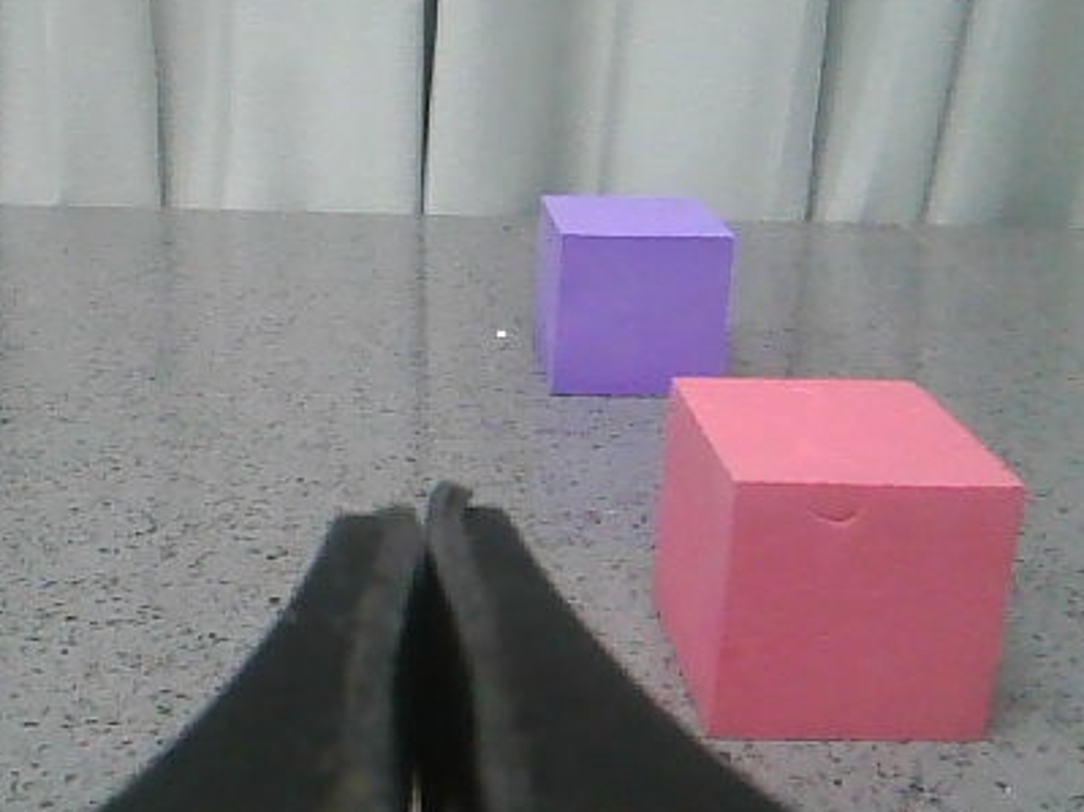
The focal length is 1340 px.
Operator: If I tell someone to run a cable straight from the camera to one object, which needs more cable, the purple cube at [628, 267] or the pink-red cube at [835, 514]?
Robot: The purple cube.
Operator: Suppose the picture is drawn on a screen starting at its bottom row. Which shows up first, the purple cube at [628, 267] or the pink-red cube at [835, 514]?
Robot: The pink-red cube.
Operator: Which side of the pink-red cube at [835, 514] needs a block so the purple cube at [628, 267] can't slide sideways into it, left or right, from the camera's view?
Robot: Left.
Operator: Slicing the image top to bottom at a point between the purple cube at [628, 267] and the pink-red cube at [835, 514], would the pink-red cube at [835, 514] be in the right or left half?
Robot: Right.
